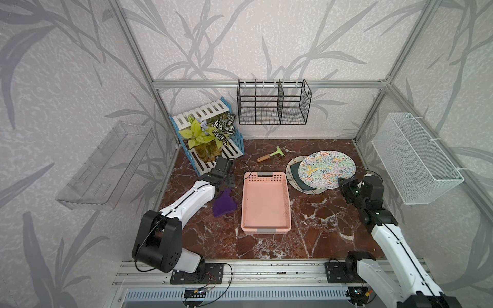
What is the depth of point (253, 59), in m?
0.893
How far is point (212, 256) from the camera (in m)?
0.794
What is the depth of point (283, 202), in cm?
94.1
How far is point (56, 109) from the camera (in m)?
0.532
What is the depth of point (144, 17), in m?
0.755
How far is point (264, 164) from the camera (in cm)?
109.4
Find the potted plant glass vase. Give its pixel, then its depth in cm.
(207, 137), 93.2 cm
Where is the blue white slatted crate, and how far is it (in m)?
(178, 121), 0.927 m
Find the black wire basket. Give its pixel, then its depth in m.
(258, 102), 1.070 m
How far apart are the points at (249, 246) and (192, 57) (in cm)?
89.3
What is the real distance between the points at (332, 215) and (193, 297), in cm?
67.9
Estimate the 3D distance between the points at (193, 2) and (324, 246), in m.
1.127
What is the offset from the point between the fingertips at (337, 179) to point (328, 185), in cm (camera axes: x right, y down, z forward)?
-4.3, 2.7, -1.5
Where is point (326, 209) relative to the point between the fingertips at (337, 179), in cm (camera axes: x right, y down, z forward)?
-1.1, 16.4, 10.4
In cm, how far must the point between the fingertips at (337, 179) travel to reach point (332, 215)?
21.0
